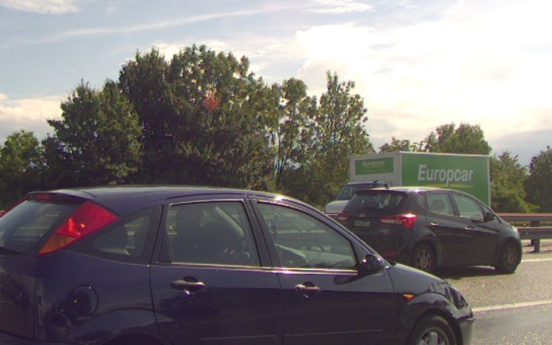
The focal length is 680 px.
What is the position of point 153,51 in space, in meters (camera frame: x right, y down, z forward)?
(-8.30, -7.93, 45.50)

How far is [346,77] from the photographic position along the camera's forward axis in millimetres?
54125

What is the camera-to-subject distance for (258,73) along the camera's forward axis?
48.5 meters

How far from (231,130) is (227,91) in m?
2.95

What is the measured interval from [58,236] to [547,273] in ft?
38.7

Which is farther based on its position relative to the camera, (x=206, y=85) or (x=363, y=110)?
(x=363, y=110)

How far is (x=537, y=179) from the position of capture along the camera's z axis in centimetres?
7600

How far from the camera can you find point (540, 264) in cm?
1537

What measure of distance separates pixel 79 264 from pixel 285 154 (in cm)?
4886

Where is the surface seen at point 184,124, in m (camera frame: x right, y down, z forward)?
(-5.75, -2.88, 42.26)

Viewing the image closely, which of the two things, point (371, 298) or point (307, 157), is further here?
point (307, 157)

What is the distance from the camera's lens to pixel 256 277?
423cm

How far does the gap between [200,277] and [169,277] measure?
0.34 meters

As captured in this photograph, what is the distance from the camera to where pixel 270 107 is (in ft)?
157

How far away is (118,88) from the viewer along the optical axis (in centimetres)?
4659

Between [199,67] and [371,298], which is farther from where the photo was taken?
[199,67]

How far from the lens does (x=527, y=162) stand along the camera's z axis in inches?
2971

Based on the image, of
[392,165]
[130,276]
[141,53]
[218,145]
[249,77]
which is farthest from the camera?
[249,77]

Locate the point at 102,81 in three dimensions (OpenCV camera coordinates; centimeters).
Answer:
(-1233, -628, 4713)

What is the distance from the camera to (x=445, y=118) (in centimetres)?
7237

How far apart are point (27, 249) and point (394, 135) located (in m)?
74.2

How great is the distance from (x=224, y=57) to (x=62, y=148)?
13.5 m

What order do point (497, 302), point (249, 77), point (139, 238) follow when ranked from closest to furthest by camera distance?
point (139, 238), point (497, 302), point (249, 77)
